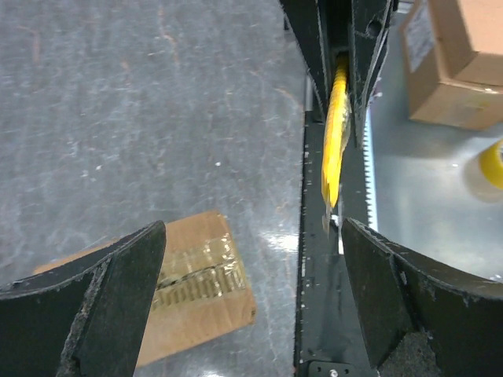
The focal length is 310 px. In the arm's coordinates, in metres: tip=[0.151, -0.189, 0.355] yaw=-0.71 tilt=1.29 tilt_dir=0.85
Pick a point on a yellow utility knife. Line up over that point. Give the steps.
Yellow utility knife: at (338, 118)
Going straight down, the gripper lands at: (247, 270)
Offset right in the picture ≈ 0.047 m
Offset up in the picture ≈ 0.064 m
Picture right, in the arm's axes = (cos(yaw), sin(yaw)) = (cos(-0.71), sin(-0.71)) = (0.758, -0.652)
Picture up, in the arm's axes = (-sin(yaw), cos(yaw)) = (0.652, 0.758)
Move = offset right · picture right + offset up · picture up = 0.047 · (0.758, -0.652) + 0.064 · (0.652, 0.758) = (0.077, 0.018) m
New position = tip + move = (0.151, -0.189) + (0.077, 0.018) = (0.228, -0.171) m
Length of the move = √(0.077² + 0.018²) = 0.079 m
Already lined up (within 0.02 m)? 0.079 ≥ 0.02, so no
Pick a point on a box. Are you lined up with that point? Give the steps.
Box: at (203, 300)
Going straight down, the gripper lands at: (247, 270)
Offset right in the picture ≈ -0.037 m
Offset up in the picture ≈ -0.026 m
Picture right, in the arm's axes = (cos(yaw), sin(yaw)) = (cos(-0.71), sin(-0.71)) = (0.758, -0.652)
Picture up, in the arm's axes = (-sin(yaw), cos(yaw)) = (0.652, 0.758)
Move = offset right · picture right + offset up · picture up = -0.037 · (0.758, -0.652) + (-0.026) · (0.652, 0.758) = (-0.045, 0.004) m
New position = tip + move = (0.151, -0.189) + (-0.045, 0.004) = (0.106, -0.185) m
Length of the move = √((-0.045)² + 0.004²) = 0.045 m
Lined up (within 0.02 m)? 0.045 ≥ 0.02, so no
